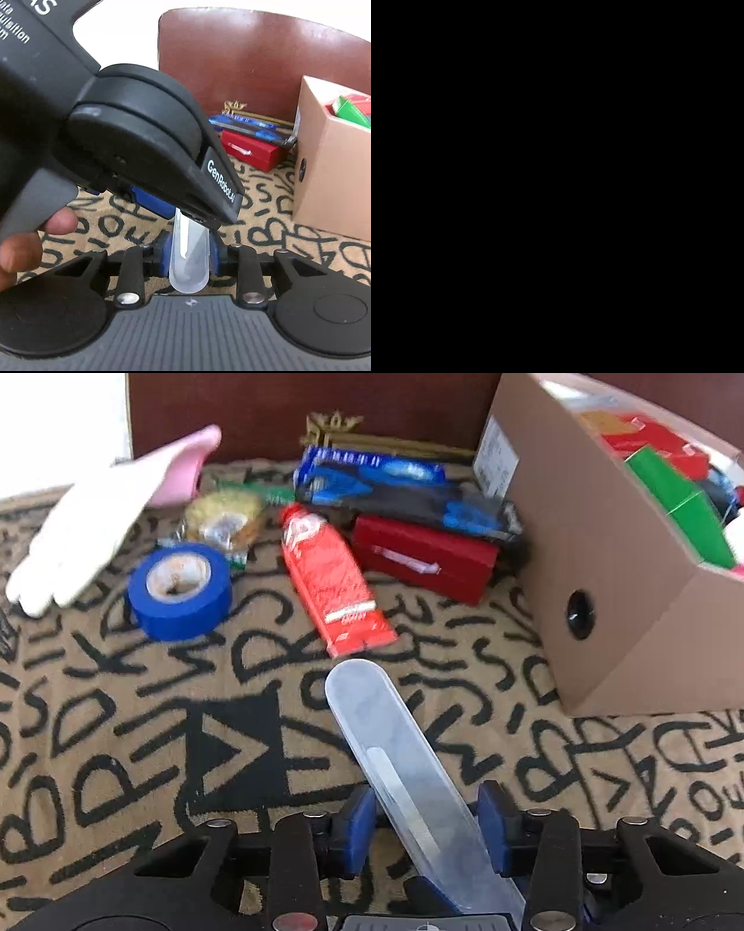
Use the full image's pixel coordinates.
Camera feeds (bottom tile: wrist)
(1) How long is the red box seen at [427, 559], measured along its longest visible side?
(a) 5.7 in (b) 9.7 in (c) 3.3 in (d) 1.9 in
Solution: c
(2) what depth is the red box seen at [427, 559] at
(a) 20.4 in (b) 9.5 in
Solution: b
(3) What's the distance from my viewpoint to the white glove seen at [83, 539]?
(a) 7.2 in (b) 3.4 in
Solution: a
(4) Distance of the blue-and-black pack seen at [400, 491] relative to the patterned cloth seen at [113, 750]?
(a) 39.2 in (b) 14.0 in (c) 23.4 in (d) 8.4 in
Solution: d
